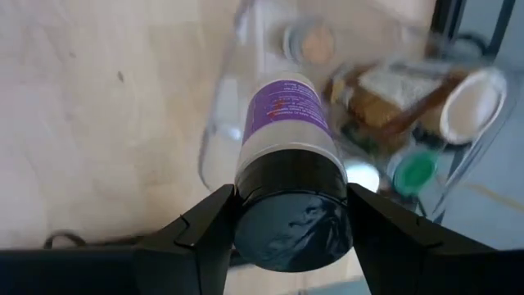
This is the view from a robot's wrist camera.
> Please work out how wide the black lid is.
Around 0.032 m
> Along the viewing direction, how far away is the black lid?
Around 0.085 m
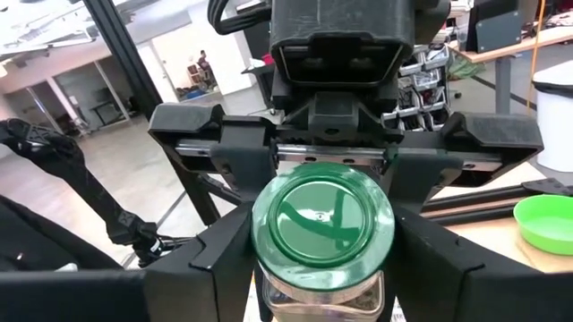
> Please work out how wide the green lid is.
Around 0.041 m
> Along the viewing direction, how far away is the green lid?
Around 0.086 m
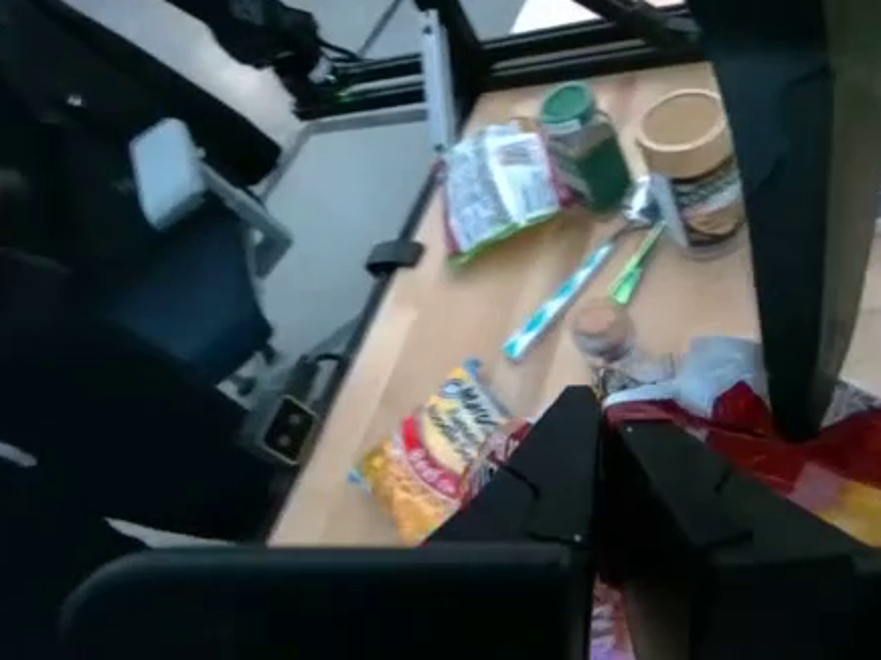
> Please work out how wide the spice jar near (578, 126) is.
Around 0.049 m
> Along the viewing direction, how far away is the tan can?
Around 0.400 m
